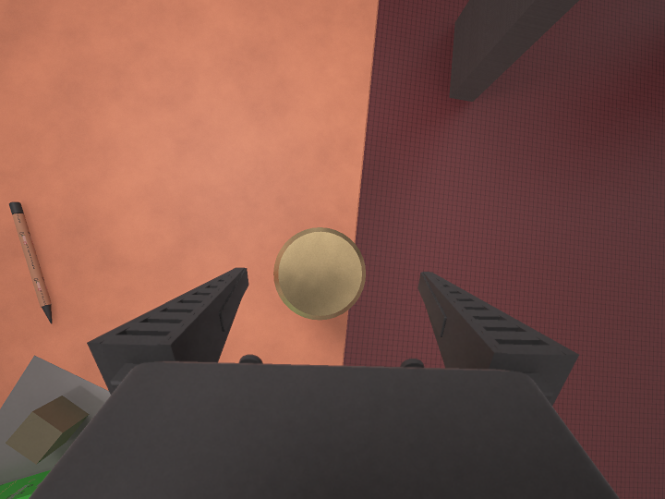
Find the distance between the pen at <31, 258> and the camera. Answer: Close to 29.6 centimeters.
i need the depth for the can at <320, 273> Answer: The can at <320, 273> sits about 22.6 centimeters away.
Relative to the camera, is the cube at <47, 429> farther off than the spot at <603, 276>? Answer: No.
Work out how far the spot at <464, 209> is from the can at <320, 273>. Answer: Around 97.1 centimeters, point to point.
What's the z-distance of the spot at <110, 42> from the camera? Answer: That's 32.5 centimeters.
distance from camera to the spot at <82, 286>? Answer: 30.6 centimeters.
